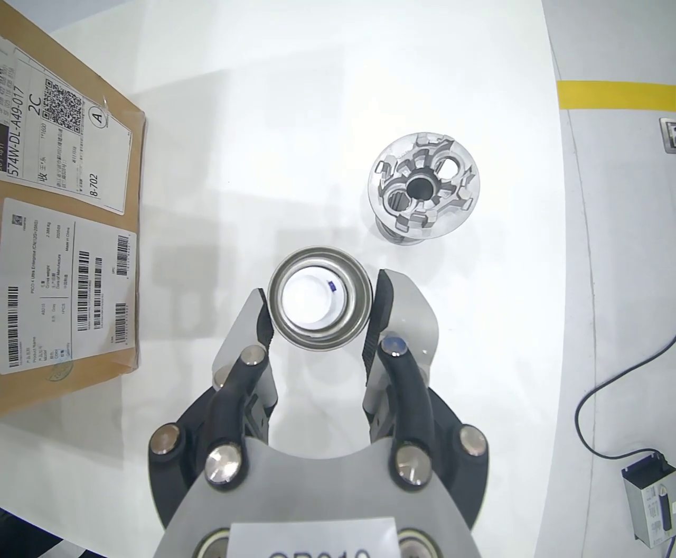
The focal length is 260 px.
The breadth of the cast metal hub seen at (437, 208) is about 58mm.
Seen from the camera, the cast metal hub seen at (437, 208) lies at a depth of 134mm.
